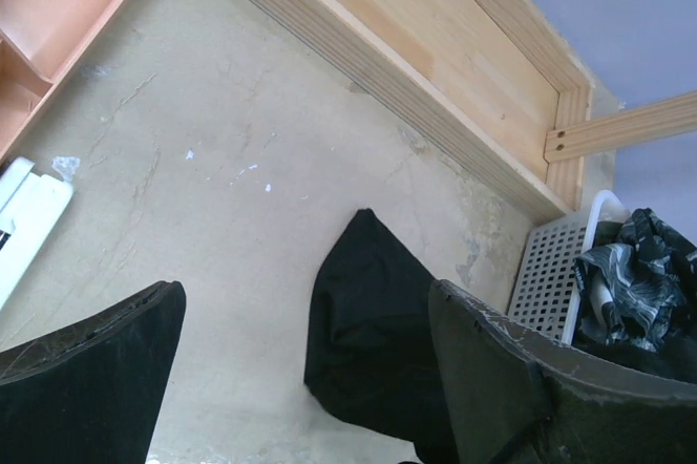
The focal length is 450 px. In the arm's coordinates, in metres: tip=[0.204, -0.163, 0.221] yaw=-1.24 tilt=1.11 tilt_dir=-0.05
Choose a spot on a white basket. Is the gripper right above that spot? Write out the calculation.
White basket: at (545, 301)
Going straight down, the gripper lands at: (134, 287)
Offset right in the image ≈ 0.424 m
Offset up in the image ≈ -0.016 m
Image right, in the arm's axes = (cos(yaw), sin(yaw)) = (cos(-1.24), sin(-1.24)) = (0.325, -0.946)
Image up, in the arm's axes = (-sin(yaw), cos(yaw)) = (0.946, 0.325)
Move = offset right * image right + offset up * image up = 0.424 * (0.325, -0.946) + (-0.016) * (0.946, 0.325) = (0.123, -0.406) m
Target = tip + move = (0.204, -0.163) + (0.123, -0.406) = (0.327, -0.569) m
Length of the move = sqrt(0.123^2 + (-0.406)^2) = 0.424 m
Lined up (within 0.02 m)? 0.424 >= 0.02, so no
